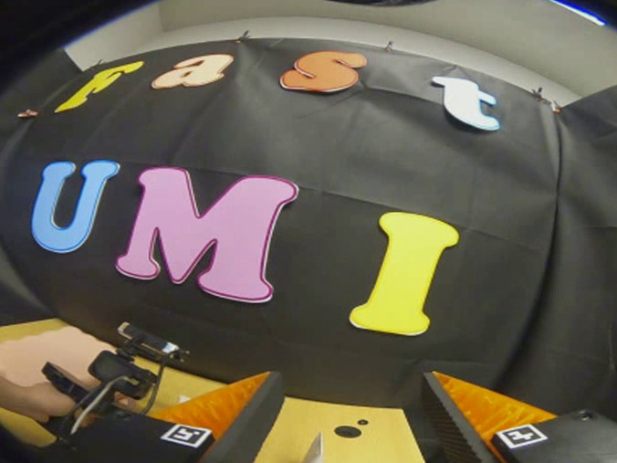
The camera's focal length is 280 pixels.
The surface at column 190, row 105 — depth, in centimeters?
approximately 57.2 cm

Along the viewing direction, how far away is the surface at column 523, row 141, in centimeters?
approximately 52.0 cm

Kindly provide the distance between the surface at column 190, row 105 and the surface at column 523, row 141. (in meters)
approximately 0.863 m

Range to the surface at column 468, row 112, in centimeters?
approximately 53.6 cm

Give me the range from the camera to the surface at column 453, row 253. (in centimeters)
approximately 51.7 cm

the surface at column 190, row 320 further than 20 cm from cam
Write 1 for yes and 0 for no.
1

